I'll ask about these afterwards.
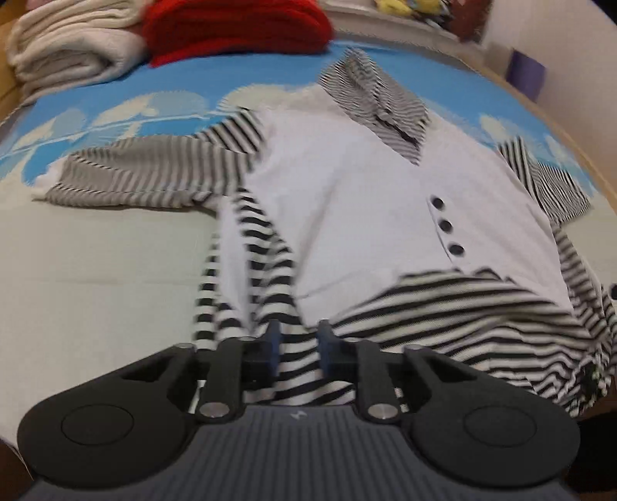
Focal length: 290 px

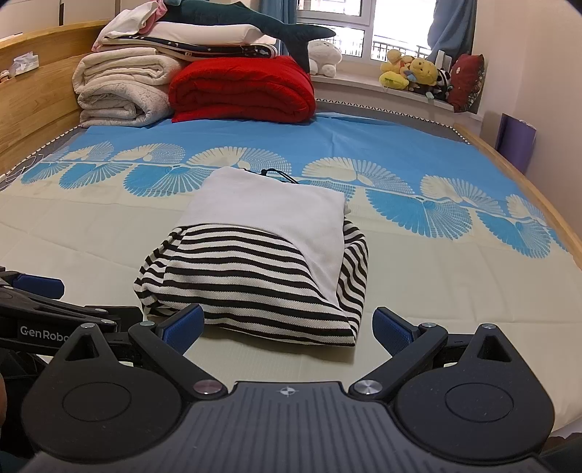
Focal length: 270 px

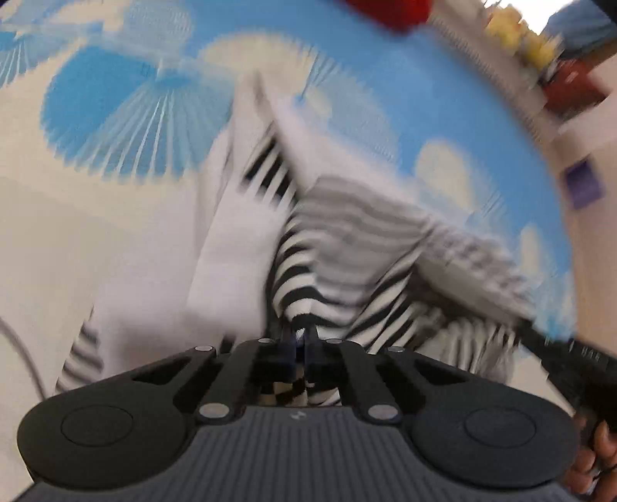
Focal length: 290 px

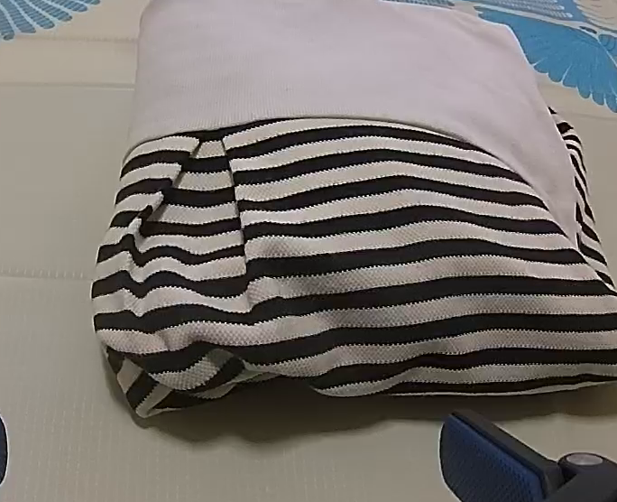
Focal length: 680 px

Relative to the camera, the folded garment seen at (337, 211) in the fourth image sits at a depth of 27.0 centimeters.
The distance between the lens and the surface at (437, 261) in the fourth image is 26.9 centimeters.
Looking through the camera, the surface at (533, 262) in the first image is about 28.7 centimeters away.
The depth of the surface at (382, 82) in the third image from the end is 124.5 centimeters.
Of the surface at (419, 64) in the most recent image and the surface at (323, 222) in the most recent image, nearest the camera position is the surface at (323, 222) in the most recent image.
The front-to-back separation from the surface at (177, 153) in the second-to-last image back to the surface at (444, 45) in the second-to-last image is 42.5 centimeters.
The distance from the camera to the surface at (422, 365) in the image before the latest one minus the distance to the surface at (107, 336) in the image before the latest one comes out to -7.3 centimeters.
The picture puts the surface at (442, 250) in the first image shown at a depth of 27.8 centimeters.
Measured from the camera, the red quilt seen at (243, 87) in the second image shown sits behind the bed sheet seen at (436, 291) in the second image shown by 50.4 centimeters.
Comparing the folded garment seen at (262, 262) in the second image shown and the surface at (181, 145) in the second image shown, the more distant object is the surface at (181, 145) in the second image shown.
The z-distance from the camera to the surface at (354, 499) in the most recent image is 26.9 centimeters.
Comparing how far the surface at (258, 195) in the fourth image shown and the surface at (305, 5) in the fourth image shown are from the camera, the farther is the surface at (305, 5) in the fourth image shown.
